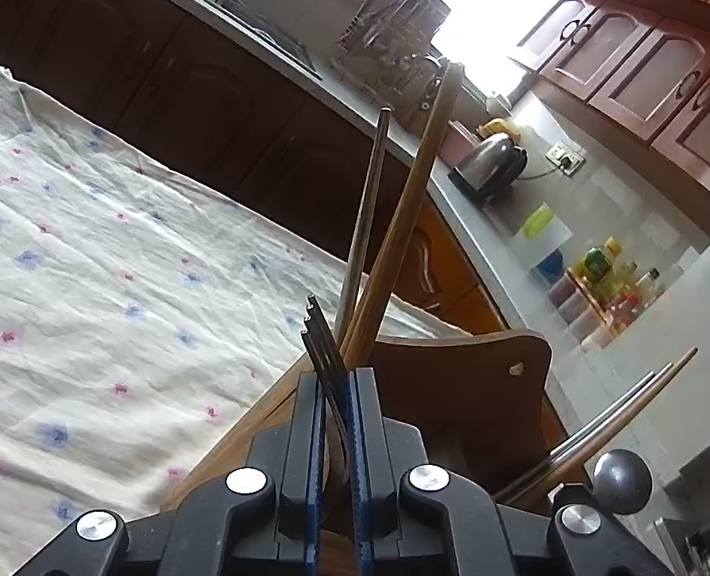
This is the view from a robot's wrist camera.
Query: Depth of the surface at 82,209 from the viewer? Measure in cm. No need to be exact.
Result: 35 centimetres.
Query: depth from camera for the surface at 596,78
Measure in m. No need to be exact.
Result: 1.37 metres.
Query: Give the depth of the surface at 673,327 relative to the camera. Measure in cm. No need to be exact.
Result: 100 centimetres.
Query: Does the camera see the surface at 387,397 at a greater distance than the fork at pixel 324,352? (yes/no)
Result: Yes.
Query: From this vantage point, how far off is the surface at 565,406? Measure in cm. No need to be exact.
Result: 76 centimetres.
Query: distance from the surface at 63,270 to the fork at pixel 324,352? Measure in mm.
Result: 268 millimetres.
